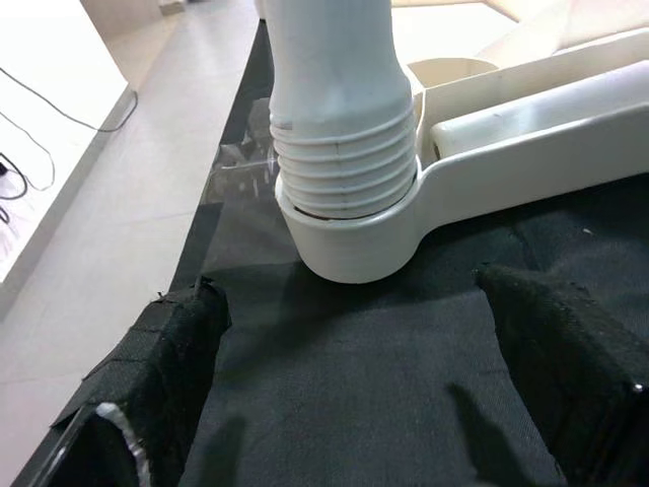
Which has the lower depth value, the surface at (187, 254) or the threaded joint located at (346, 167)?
The threaded joint located at (346, 167)
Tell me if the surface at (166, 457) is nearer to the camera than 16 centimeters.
Yes
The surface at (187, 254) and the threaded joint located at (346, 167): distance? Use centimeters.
16.2 centimeters
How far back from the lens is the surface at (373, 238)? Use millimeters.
194 millimeters
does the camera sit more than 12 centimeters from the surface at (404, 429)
Yes
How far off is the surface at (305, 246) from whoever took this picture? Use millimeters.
213 millimeters
